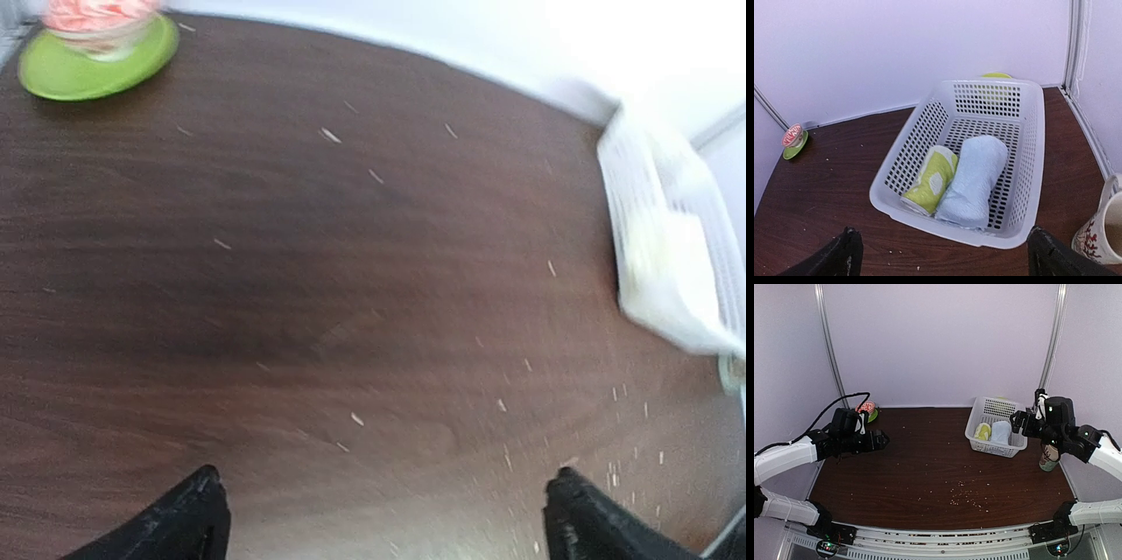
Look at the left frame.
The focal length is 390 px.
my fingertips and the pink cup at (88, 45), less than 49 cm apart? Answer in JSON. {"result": true}
